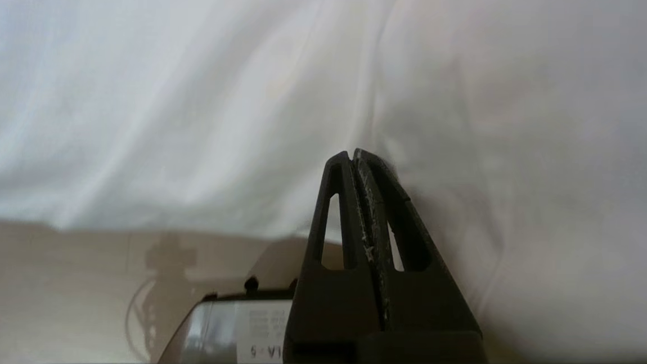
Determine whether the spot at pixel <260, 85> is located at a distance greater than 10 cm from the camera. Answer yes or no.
Yes.
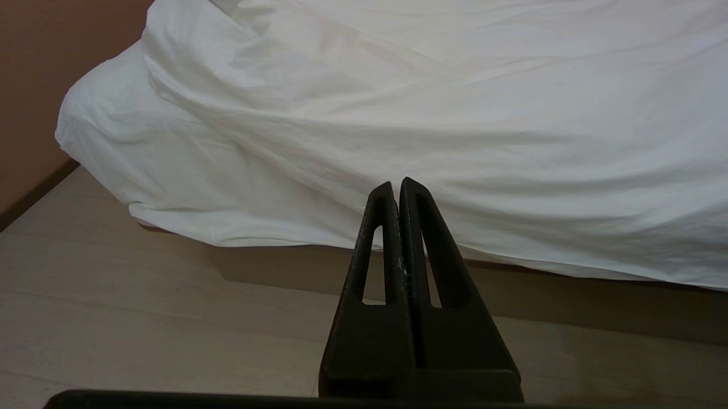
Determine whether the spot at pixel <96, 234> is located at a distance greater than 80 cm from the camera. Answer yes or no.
Yes.
